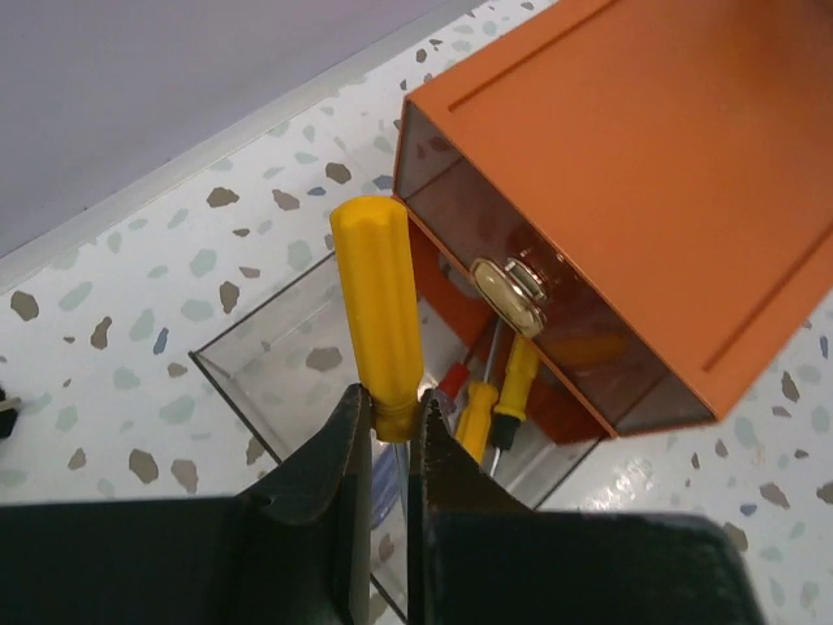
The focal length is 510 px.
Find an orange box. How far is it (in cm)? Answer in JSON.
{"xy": [617, 168], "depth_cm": 19.6}
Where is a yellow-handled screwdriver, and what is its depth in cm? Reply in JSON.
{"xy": [522, 365], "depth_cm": 29.7}
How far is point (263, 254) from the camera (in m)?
0.320
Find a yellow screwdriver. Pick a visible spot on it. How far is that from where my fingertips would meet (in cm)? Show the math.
Where the fingertips would meet: at (396, 400), depth ≈ 14.8 cm
Yellow screwdriver: at (371, 241), depth ≈ 11.4 cm
Ahead = object depth - fingertip depth = 11.4 - 14.8 = -3.4 cm
Right of the fingertips ≈ -0.4 cm
Down from the fingertips ≈ -4.1 cm
Distance = sqrt(ahead^2 + right^2 + down^2) = sqrt((-3.4)^2 + (-0.4)^2 + (-4.1)^2) = 5.3 cm
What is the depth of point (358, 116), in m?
0.362
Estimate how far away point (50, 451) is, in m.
0.270
